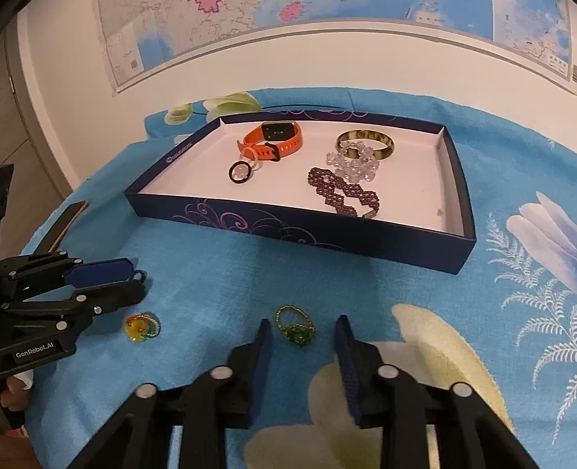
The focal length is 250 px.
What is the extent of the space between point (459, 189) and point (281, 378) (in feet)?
0.569

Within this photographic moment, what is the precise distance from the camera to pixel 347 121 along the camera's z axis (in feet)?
0.888

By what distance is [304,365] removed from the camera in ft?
0.362

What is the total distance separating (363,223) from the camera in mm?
133

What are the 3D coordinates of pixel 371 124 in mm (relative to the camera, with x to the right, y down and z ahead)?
(93, -129, 260)

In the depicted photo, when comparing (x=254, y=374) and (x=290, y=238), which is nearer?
(x=254, y=374)

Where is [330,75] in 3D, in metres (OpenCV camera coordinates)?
(0.057, -0.237, 0.315)

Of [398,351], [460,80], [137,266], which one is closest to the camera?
[398,351]

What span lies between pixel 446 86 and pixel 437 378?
34.7 cm

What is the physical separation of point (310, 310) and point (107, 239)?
0.229m

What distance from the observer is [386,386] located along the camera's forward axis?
0.208ft

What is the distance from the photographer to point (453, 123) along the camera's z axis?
0.260m

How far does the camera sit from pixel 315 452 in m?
0.078

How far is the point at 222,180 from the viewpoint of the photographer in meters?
0.245

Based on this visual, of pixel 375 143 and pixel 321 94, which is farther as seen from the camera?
pixel 321 94

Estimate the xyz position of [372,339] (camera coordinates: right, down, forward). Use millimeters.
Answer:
(42, 52, 113)

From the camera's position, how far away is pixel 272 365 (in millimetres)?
113

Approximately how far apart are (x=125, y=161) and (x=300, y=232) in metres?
0.412

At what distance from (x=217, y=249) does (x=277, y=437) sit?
0.129m

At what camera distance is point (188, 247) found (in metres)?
0.185

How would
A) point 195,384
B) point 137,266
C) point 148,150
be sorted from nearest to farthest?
point 195,384 < point 137,266 < point 148,150

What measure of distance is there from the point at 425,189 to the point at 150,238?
0.244 m

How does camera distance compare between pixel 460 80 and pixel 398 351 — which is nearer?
pixel 398 351
